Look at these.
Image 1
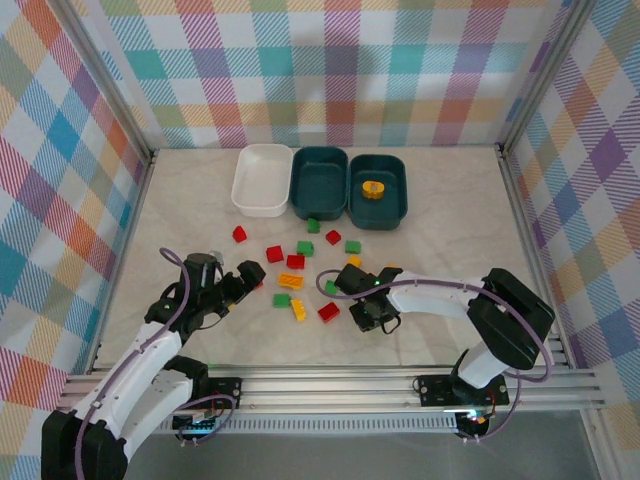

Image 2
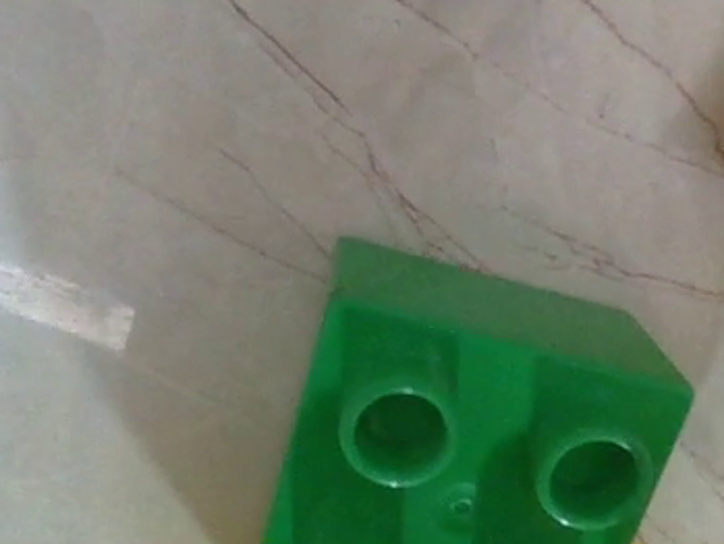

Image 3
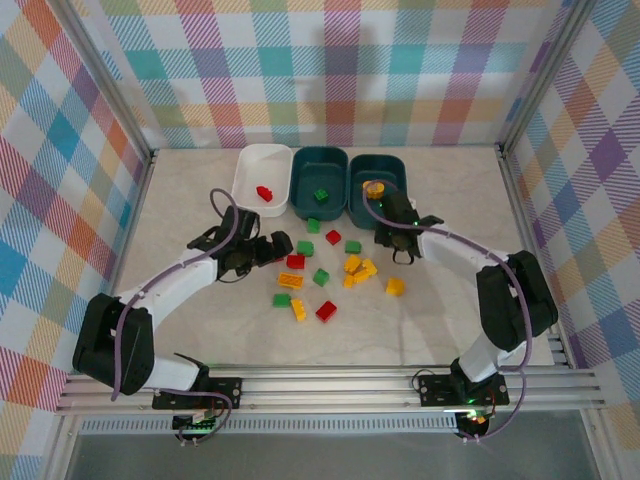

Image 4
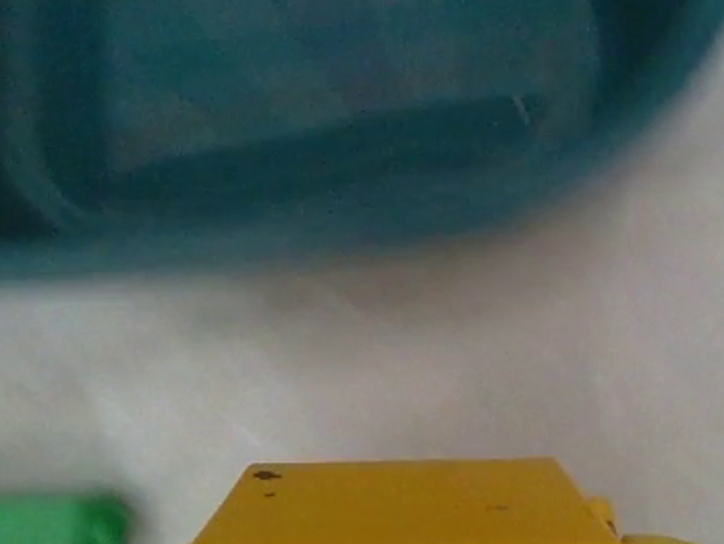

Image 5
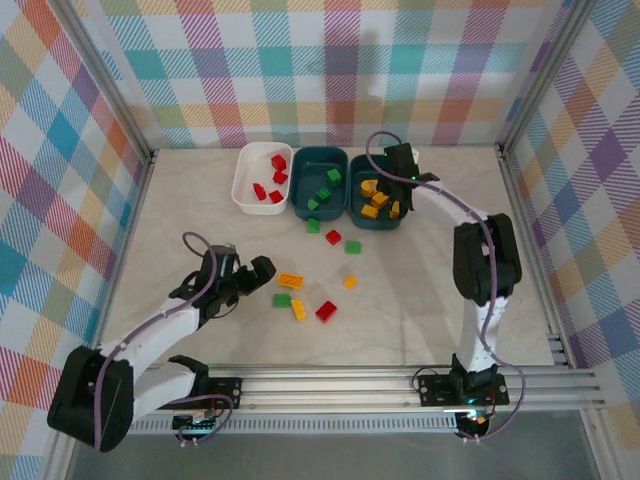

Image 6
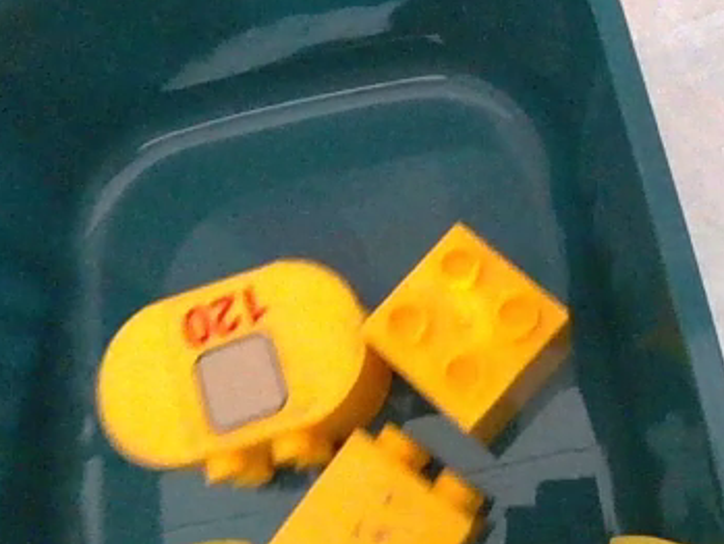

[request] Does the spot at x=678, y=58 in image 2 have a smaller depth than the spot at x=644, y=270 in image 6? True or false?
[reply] True
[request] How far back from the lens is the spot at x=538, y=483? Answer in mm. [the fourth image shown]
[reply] About 90 millimeters
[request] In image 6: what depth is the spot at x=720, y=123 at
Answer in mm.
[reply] About 210 millimeters
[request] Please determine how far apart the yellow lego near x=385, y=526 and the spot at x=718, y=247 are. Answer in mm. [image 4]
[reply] About 114 millimeters
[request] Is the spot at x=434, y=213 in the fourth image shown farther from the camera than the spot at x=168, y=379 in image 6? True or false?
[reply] False
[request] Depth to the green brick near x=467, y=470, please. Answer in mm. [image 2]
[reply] About 68 millimeters
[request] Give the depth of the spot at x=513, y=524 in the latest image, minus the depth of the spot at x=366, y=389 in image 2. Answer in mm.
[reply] 125 millimeters
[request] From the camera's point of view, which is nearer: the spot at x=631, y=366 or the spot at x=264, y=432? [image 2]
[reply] The spot at x=631, y=366
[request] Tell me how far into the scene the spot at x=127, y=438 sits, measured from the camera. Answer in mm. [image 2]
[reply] About 88 millimeters
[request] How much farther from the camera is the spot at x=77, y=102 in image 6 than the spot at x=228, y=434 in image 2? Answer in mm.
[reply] 130 millimeters
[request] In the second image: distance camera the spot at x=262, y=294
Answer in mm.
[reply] About 83 millimeters
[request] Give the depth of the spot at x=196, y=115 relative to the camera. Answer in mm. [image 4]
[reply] About 185 millimeters
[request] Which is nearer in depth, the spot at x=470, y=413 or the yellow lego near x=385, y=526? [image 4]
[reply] The yellow lego near x=385, y=526
